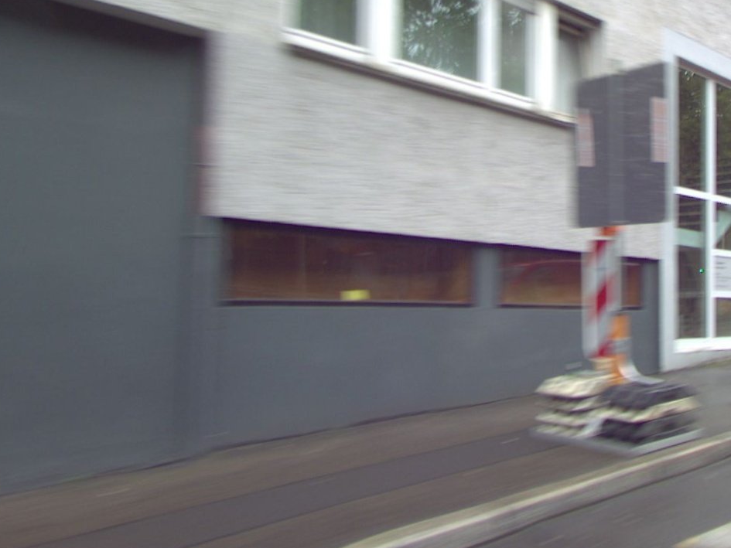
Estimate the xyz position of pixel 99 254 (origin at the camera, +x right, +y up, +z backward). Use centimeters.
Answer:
(-179, 13, -561)

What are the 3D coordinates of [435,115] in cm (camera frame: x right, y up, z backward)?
(69, 149, -750)

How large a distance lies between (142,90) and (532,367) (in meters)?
4.82

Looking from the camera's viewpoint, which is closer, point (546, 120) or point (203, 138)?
point (203, 138)

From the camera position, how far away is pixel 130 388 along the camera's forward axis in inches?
226

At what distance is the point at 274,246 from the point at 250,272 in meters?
0.31

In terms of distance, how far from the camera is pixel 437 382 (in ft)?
24.6

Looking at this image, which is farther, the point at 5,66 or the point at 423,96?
the point at 423,96

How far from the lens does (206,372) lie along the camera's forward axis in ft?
19.9

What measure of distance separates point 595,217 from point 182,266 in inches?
131

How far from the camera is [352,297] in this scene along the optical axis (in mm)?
7204

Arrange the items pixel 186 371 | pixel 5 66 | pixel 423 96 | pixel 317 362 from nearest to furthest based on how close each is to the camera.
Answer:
pixel 5 66, pixel 186 371, pixel 317 362, pixel 423 96

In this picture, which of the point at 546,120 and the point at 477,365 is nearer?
the point at 477,365

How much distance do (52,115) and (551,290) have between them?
19.2 ft

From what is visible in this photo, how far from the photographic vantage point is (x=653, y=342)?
9727 millimetres

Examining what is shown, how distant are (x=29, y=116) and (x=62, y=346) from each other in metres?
1.47

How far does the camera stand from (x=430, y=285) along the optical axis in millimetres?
8087

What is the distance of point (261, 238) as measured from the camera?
6.94 metres

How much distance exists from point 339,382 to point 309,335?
1.68ft

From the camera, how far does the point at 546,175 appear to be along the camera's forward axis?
8.44 metres

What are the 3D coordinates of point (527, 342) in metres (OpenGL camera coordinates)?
(1.79, -0.73, -8.29)

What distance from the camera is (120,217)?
5.71 meters

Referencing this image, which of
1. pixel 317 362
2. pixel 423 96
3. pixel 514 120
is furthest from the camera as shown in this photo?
pixel 514 120
